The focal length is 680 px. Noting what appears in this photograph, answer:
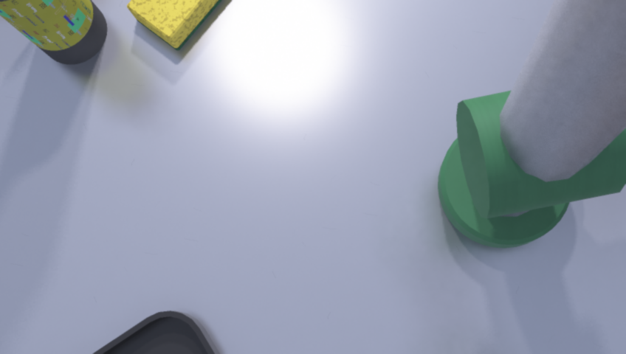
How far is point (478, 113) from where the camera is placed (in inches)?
19.70

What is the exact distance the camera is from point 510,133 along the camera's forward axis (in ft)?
1.525

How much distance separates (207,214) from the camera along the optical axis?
2.308ft

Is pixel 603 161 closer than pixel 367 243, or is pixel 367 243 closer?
pixel 603 161

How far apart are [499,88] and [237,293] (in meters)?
0.341

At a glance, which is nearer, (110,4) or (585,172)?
(585,172)

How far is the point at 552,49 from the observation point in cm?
34.7

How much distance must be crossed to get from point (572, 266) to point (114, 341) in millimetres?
450

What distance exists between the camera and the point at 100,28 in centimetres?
73.9

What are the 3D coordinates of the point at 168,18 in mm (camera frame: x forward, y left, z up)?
(716, 151, 167)

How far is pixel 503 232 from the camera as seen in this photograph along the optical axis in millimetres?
640

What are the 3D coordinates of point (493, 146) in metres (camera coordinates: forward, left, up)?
(0.488, -0.129, 0.022)

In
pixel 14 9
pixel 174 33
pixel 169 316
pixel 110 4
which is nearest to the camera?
pixel 14 9

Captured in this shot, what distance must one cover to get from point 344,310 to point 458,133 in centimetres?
21.7

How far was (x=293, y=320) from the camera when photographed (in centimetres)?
67.3

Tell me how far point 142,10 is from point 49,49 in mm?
104

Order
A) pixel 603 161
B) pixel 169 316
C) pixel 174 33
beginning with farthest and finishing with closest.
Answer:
1. pixel 174 33
2. pixel 169 316
3. pixel 603 161

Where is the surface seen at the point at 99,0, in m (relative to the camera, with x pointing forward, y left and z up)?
(0.766, 0.240, 0.198)

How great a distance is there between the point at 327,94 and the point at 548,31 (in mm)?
386

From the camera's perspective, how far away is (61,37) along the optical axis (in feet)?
2.265

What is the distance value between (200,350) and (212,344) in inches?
0.60

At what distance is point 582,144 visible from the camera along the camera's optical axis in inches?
16.15
